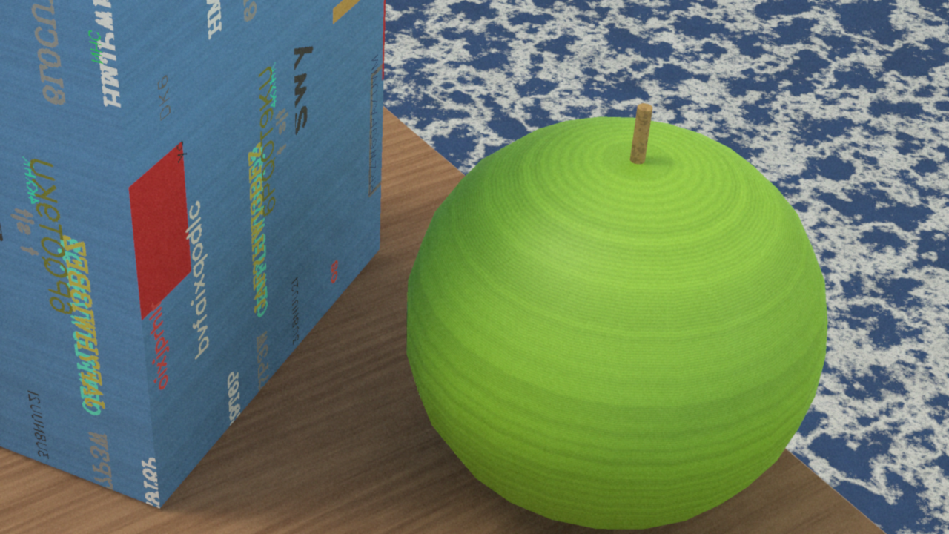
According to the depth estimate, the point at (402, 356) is 31 cm from the camera.
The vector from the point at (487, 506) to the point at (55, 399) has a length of 8 cm.
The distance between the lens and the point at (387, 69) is 218 cm.
